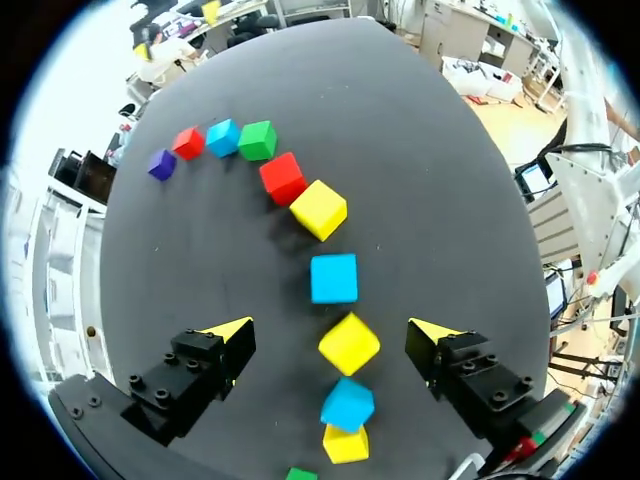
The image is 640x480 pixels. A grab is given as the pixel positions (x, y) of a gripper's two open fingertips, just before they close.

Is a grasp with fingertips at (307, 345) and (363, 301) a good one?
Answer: No

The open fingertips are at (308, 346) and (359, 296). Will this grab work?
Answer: No

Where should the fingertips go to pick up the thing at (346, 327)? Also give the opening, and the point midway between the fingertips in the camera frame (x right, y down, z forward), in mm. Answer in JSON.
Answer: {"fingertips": [[324, 361], [376, 313]], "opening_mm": 57, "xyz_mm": [16, 72, 150]}

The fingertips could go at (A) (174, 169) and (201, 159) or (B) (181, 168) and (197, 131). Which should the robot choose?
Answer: B

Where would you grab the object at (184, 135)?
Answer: [[182, 170], [201, 128]]

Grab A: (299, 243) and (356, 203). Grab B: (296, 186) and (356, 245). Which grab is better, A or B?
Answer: A

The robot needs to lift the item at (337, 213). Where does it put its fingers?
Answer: [[296, 240], [348, 193]]

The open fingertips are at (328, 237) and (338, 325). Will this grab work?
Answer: No

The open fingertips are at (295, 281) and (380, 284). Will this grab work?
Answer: Yes

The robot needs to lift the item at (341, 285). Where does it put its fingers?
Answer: [[304, 281], [370, 279]]

